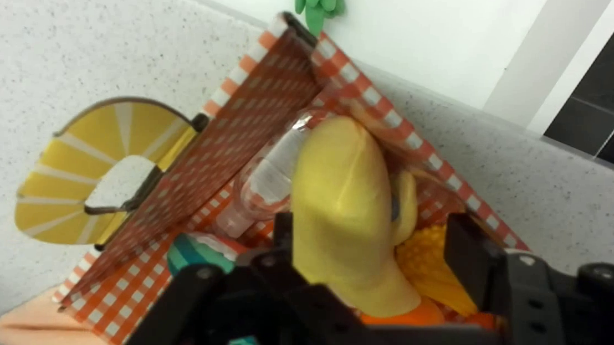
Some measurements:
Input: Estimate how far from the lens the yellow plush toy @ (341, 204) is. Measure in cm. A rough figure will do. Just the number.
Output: 16
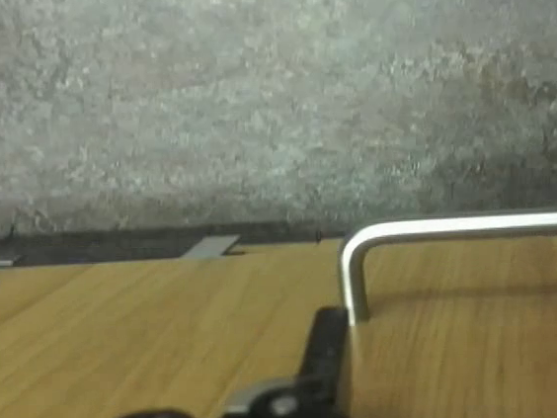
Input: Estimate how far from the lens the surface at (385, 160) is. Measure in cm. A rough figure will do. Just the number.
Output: 99
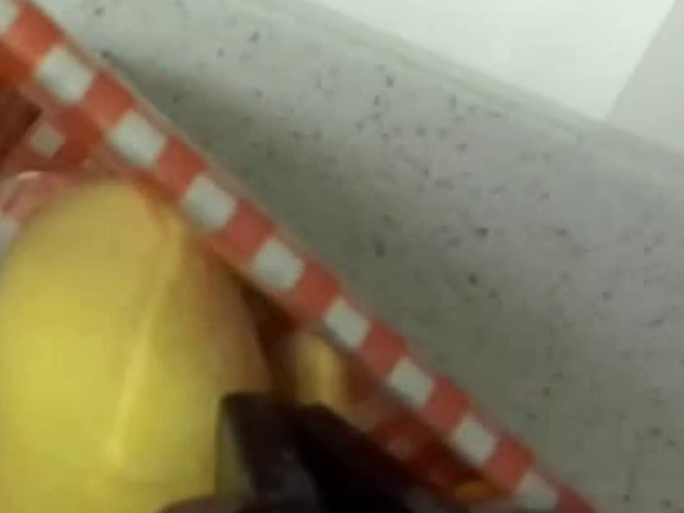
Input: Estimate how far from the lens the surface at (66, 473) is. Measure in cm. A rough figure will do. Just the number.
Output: 16
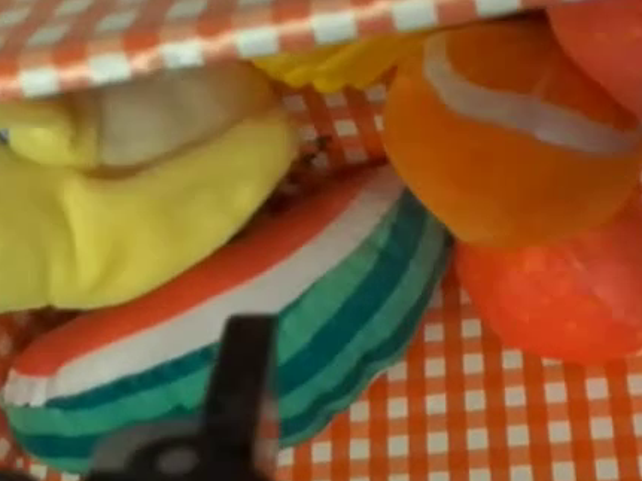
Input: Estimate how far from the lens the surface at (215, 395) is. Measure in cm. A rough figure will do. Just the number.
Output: 13
